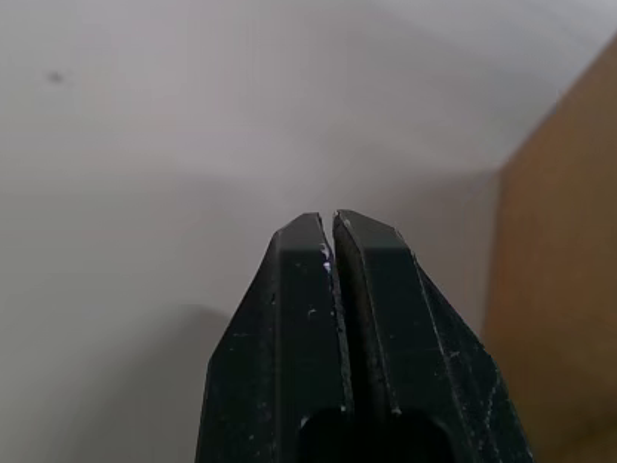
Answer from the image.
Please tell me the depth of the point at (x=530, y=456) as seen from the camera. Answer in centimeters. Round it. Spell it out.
Six centimetres.
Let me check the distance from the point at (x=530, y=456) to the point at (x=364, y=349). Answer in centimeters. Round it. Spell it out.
Two centimetres.
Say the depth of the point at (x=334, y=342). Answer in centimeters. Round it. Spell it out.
Six centimetres.
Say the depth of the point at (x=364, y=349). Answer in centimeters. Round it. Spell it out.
Seven centimetres.
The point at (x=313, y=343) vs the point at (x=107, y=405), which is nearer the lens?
The point at (x=313, y=343).
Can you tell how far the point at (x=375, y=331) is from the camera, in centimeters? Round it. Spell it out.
Seven centimetres.
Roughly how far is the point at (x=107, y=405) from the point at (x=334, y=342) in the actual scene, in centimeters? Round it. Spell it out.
Four centimetres.
